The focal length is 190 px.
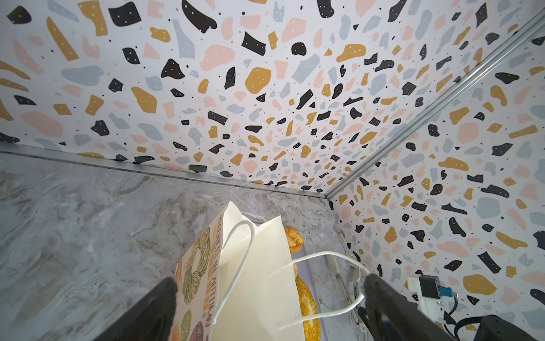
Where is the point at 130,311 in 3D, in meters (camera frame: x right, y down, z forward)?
(-0.054, 0.047, 0.073)

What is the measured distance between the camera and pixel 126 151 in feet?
1.644

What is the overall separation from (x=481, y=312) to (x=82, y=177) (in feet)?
3.693

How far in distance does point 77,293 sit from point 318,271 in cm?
60.9

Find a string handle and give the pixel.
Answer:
(333, 313)

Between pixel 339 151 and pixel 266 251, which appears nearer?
pixel 266 251

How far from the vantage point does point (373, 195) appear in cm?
83.5

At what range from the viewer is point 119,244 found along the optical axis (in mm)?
400

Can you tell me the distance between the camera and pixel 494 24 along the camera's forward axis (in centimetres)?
50.6

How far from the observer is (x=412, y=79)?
22.61 inches

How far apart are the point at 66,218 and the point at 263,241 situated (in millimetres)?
401

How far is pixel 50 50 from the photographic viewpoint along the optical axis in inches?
12.49

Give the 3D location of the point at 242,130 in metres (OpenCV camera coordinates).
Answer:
(-0.079, -0.134, 0.553)

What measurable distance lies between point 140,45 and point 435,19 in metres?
0.656

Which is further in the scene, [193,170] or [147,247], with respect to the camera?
[193,170]

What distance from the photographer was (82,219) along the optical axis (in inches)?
15.37

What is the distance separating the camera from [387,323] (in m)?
0.078

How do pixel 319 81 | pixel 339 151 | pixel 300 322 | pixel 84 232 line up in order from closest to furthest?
pixel 300 322, pixel 84 232, pixel 319 81, pixel 339 151
